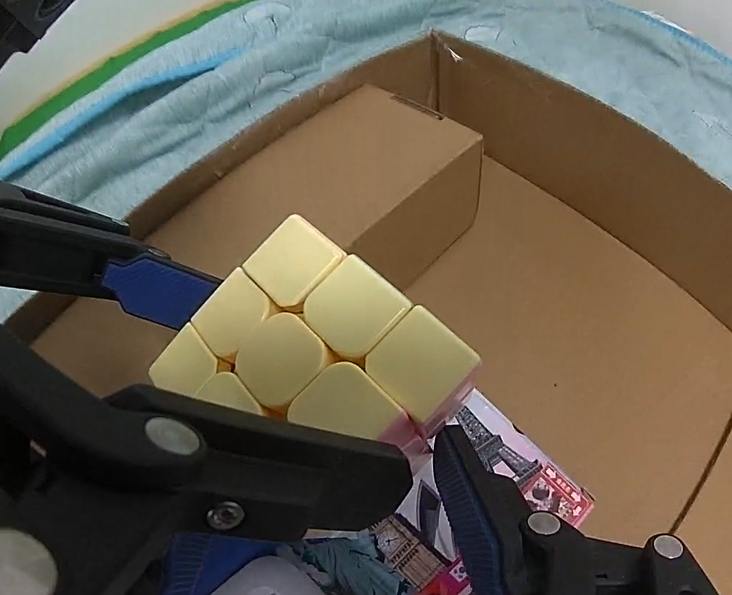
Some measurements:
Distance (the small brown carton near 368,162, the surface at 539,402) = 0.13 m
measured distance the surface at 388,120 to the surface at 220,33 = 0.28 m
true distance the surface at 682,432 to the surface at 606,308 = 0.07 m
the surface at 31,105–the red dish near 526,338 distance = red dish not visible
